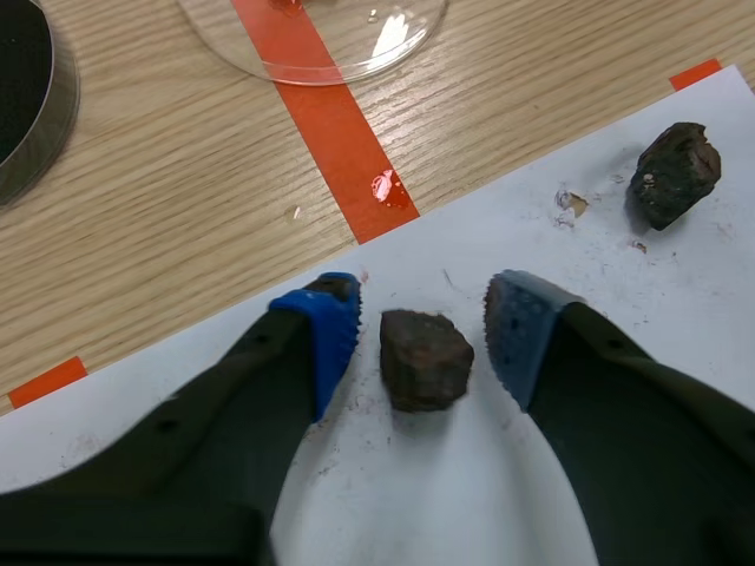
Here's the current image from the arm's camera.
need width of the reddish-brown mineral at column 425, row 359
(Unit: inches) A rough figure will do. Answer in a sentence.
A gripper closing on the reddish-brown mineral at column 425, row 359 needs an opening of about 1 inch.
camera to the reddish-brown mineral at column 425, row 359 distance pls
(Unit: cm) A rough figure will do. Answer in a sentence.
In camera coordinates, the reddish-brown mineral at column 425, row 359 has a depth of 12 centimeters.
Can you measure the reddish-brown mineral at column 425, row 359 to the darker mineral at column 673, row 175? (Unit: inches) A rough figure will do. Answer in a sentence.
In the real scene, the reddish-brown mineral at column 425, row 359 and the darker mineral at column 673, row 175 are separated by 3 inches, point to point.
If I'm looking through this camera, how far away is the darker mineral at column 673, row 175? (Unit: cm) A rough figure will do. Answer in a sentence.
From the viewpoint of this photo, the darker mineral at column 673, row 175 is 12 centimeters away.
